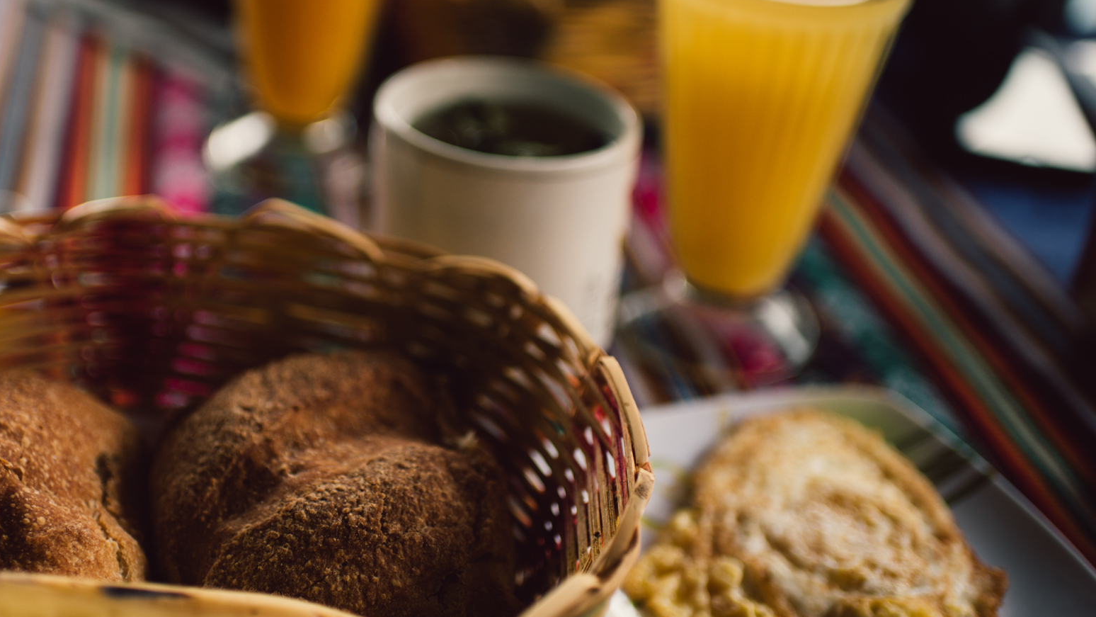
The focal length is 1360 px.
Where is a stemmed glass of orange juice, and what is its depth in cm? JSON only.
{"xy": [760, 108], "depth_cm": 50.2}
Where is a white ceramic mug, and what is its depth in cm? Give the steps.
Location: (511, 189)
Edge pixels: (375, 98), (621, 248)
Span in pixels = √((621 − 375)² + (248 − 98)²) = 288 px
Physical span ≈ 9.8 cm
Depth = focal length × physical span ÷ span in pixels = 1360 × 9.8 ÷ 288 = 46.3 cm
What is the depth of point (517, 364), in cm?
39.3
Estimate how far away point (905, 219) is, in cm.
59.6
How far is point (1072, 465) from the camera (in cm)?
45.7
